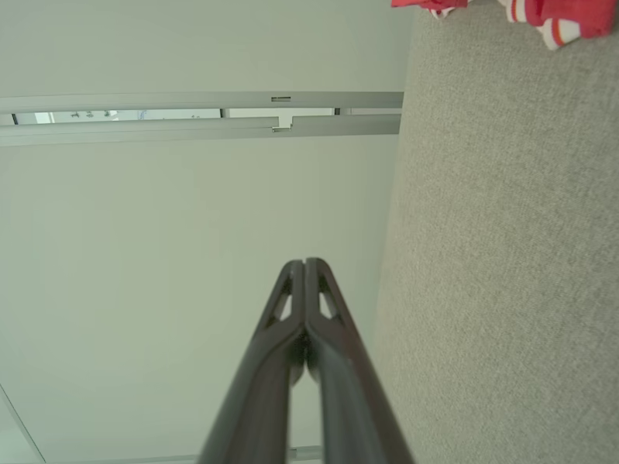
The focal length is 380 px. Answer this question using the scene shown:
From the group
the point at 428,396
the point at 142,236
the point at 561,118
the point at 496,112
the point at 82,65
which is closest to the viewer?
the point at 561,118

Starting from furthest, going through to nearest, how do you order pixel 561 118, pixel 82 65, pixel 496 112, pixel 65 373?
pixel 65 373, pixel 82 65, pixel 496 112, pixel 561 118

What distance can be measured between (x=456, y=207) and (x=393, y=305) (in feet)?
0.58

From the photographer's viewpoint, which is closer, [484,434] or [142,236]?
[484,434]

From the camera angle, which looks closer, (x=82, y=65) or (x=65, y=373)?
(x=82, y=65)

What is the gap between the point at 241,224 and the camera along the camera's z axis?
0.80 m

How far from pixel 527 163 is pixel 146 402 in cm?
110.5

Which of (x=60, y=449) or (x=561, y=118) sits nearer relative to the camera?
(x=561, y=118)

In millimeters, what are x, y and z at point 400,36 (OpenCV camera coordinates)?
(157, -339, 666)

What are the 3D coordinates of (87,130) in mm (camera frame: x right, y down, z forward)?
(-402, -185, 670)

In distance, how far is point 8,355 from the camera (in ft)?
2.93

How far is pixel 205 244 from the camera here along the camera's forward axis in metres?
0.81

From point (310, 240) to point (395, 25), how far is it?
0.43 m

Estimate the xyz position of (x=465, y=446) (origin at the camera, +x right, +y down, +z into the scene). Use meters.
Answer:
(0.107, 0.147, 0.261)

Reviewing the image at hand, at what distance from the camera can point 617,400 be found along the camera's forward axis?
148mm

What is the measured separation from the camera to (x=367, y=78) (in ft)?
2.28

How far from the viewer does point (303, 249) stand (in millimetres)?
838

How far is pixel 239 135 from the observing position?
28.16 inches

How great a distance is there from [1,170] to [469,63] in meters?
0.82

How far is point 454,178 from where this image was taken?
271 millimetres

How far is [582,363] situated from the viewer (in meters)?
0.17

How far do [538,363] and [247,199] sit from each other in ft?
2.12

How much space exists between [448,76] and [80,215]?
0.74m
